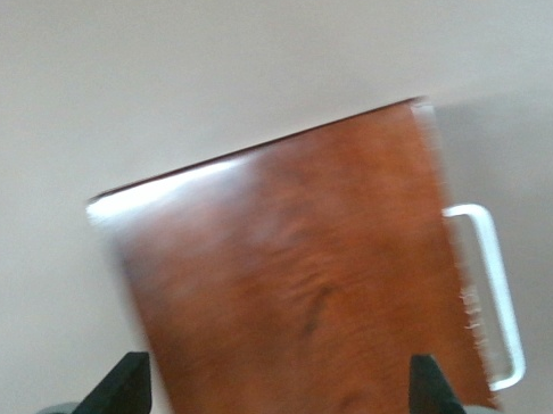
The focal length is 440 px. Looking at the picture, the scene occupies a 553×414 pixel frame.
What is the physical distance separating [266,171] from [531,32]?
35.8 cm

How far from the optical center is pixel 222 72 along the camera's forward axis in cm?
53.0

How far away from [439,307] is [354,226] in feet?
0.28

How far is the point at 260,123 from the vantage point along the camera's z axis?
1.740 feet

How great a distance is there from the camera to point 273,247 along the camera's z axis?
328 mm

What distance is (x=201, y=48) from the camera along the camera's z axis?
530 mm

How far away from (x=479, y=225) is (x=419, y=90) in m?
0.17

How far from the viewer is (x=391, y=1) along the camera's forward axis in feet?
1.58

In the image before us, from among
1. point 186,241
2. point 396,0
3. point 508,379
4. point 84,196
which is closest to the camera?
point 186,241

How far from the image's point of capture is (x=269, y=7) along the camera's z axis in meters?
0.51

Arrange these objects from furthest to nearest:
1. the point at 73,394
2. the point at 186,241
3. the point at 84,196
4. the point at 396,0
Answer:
the point at 73,394, the point at 84,196, the point at 396,0, the point at 186,241

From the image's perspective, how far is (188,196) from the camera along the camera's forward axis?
335 mm

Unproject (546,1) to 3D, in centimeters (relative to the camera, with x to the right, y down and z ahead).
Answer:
(29.1, -22.2, 45.4)

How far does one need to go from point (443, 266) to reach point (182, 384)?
22.6cm

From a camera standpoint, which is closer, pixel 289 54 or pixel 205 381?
pixel 205 381

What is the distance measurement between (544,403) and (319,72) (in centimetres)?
48.8

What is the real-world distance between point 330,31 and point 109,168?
1.057ft

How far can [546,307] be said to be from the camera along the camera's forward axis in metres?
0.50

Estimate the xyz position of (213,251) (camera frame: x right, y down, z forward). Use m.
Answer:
(-0.047, 0.034, 0.338)

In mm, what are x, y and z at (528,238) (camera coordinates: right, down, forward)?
(295, 36, 493)

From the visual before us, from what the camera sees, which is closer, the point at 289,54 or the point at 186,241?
the point at 186,241

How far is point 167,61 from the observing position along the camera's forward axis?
540 mm

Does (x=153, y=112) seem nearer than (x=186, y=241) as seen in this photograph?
No
